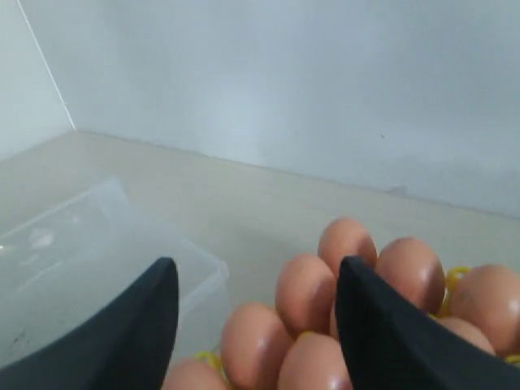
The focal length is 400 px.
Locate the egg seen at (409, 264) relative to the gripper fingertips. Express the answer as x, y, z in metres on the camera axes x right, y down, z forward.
[0.093, 0.021, 0.127]
